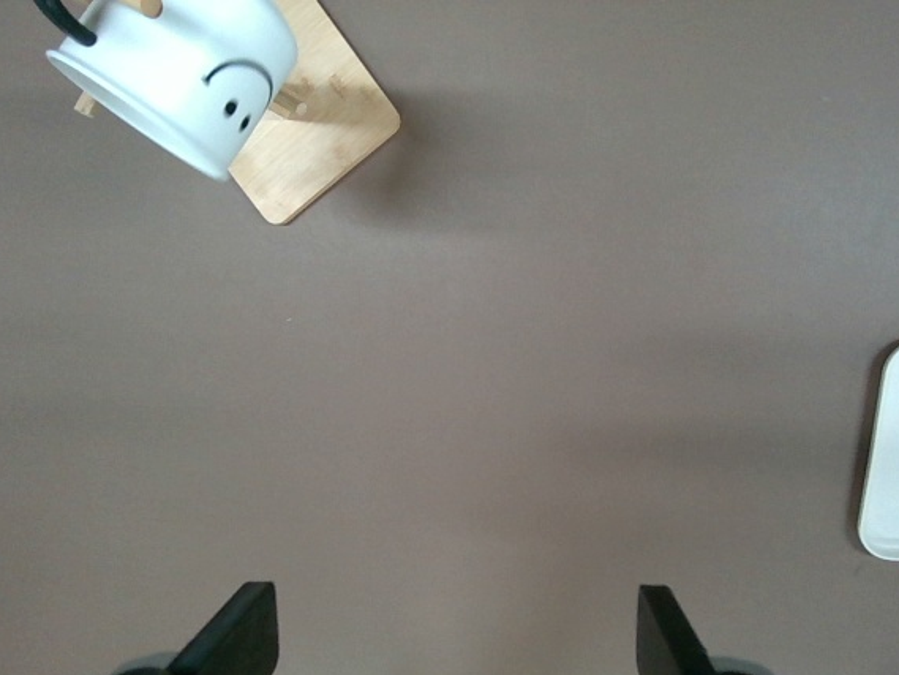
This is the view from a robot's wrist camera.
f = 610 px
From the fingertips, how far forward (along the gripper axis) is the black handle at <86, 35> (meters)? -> About 0.127 meters along the axis.
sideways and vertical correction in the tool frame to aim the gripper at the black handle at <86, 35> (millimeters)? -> You'd move 174 millimeters left and 209 millimeters up.
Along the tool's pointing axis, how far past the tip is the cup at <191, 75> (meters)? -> Something like 0.143 meters.
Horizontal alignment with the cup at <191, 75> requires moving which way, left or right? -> For the cup at <191, 75>, it's left.
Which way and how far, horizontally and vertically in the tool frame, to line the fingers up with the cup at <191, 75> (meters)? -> Move 0.135 meters left and 0.199 meters up.
